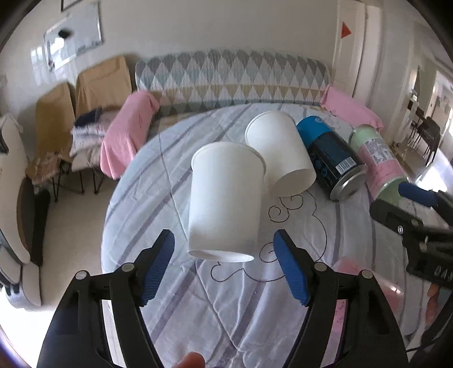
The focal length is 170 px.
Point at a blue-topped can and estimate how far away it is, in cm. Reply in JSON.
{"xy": [340, 170], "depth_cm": 15.6}
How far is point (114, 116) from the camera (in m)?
0.943
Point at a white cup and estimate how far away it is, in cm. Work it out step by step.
Location: (228, 171)
Opposite edges: (190, 200), (261, 203)
Apparent span = sqrt((261 - 190)^2 + (203 - 200)^2) = 71 px
Real span ≈ 5.5 cm
Depth = focal length * real span / apparent span = 170 * 5.5 / 71 = 13.2 cm
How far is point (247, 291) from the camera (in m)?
0.125
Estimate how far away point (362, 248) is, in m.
0.138
